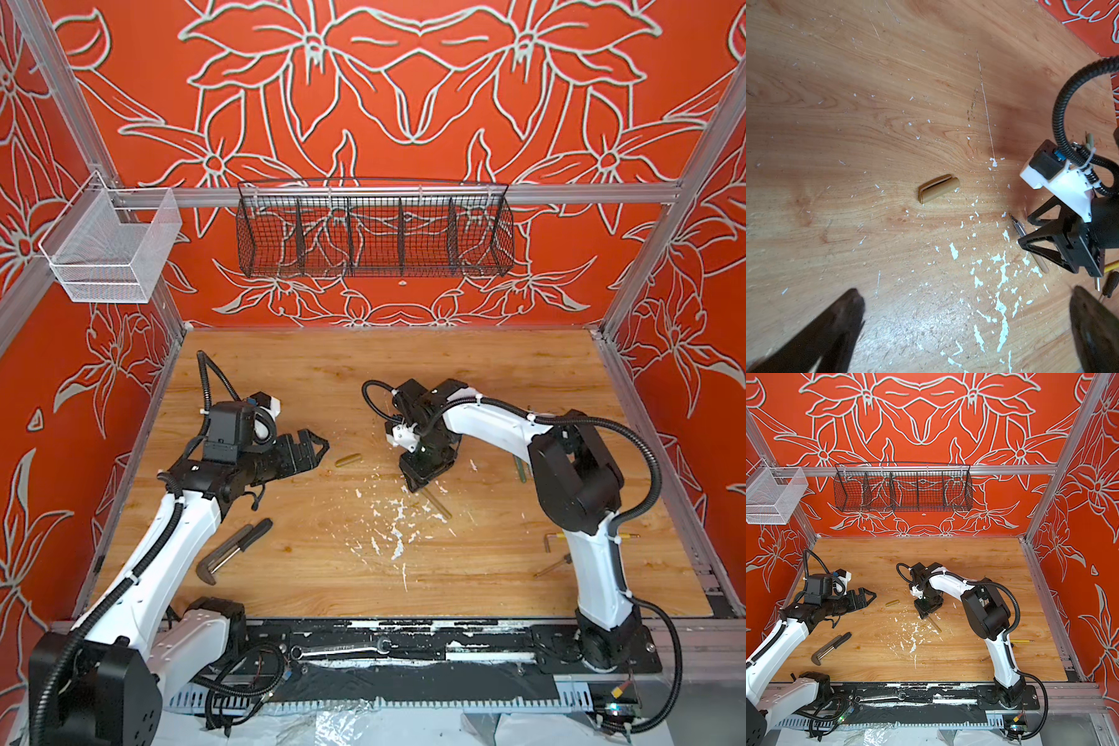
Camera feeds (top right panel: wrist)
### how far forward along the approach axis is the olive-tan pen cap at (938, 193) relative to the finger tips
16 centimeters

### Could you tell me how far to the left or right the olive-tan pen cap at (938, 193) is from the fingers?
left: 3 centimeters

